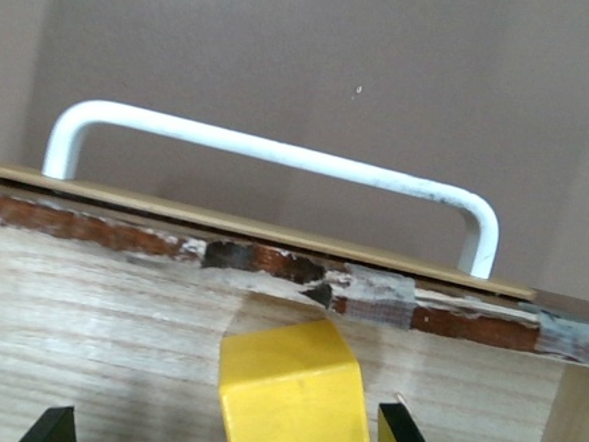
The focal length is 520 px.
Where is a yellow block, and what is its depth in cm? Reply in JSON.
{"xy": [292, 397], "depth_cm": 17.1}
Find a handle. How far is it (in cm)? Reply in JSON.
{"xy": [74, 122], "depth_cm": 17.6}
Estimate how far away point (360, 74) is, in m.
0.319
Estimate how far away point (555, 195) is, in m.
0.341
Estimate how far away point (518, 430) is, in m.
0.236
